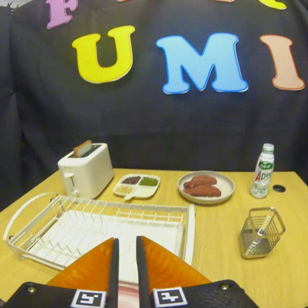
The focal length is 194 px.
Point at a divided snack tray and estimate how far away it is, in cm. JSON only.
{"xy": [137, 186], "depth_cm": 71.9}
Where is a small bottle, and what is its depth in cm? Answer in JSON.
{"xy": [263, 171], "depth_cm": 49.1}
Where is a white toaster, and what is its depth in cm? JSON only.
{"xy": [85, 172], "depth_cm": 62.0}
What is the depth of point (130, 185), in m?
0.725
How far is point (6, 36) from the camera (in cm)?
74.1
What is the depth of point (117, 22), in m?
0.669
